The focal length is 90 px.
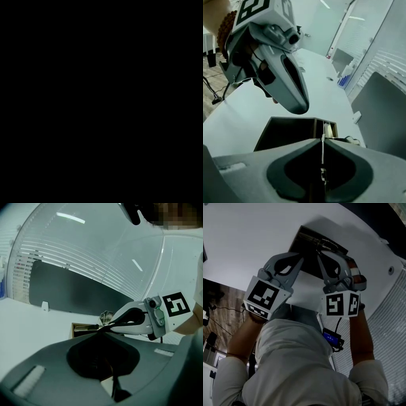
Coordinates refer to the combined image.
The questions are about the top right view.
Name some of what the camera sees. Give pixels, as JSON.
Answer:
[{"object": "container", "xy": [285, 131]}]

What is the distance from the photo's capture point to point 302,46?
2.34m

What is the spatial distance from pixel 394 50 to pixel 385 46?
0.268ft

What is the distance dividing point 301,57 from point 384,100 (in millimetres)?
924

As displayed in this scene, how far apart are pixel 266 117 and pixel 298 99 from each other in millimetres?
241

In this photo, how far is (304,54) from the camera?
102.6 centimetres

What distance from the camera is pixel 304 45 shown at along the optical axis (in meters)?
2.30

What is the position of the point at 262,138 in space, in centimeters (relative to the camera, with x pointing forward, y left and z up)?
(17.1, 9.0, -7.6)

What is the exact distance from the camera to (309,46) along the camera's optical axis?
7.427ft

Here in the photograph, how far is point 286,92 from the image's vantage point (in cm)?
10.7

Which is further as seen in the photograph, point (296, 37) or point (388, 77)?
point (388, 77)

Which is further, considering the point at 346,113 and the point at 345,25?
the point at 345,25

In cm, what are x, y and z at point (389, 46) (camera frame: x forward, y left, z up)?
(22.8, -38.6, 26.4)

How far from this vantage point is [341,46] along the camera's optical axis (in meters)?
0.96

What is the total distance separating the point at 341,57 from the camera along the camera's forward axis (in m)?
0.80

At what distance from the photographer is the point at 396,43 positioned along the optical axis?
18.9 cm

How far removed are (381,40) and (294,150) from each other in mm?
602

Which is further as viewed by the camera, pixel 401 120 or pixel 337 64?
pixel 337 64
